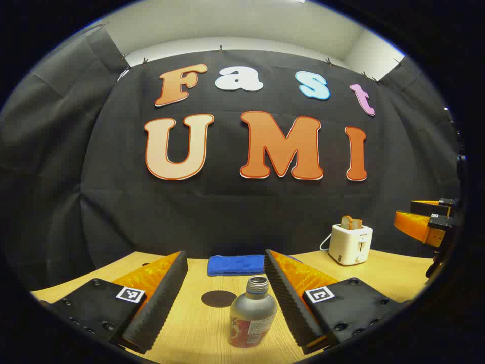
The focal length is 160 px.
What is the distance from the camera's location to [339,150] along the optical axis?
0.66 metres

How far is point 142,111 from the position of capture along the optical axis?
544 mm

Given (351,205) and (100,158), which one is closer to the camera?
(100,158)

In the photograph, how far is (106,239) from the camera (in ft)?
1.60

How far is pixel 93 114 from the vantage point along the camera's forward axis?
1.600 ft

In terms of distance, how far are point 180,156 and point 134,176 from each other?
0.21 metres

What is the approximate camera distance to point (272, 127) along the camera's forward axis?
0.61m

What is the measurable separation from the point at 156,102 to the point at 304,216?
2.758ft

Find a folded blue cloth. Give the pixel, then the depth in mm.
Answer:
[236,264], 480 mm

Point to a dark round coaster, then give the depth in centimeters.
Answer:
(219, 298), 29.9 centimeters

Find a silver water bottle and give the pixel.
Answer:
(253,316)

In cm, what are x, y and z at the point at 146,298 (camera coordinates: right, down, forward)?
(-5.2, 7.7, 5.7)

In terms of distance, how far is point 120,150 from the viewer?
1.715ft

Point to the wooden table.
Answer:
[203, 334]

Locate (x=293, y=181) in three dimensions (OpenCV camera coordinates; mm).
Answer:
(205, -4, 621)

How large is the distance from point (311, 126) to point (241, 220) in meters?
0.54

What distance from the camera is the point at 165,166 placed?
0.55 meters

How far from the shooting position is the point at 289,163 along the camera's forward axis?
0.62 m

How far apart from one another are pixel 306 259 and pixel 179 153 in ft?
2.29

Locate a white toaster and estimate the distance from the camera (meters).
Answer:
(350, 243), 0.469 meters
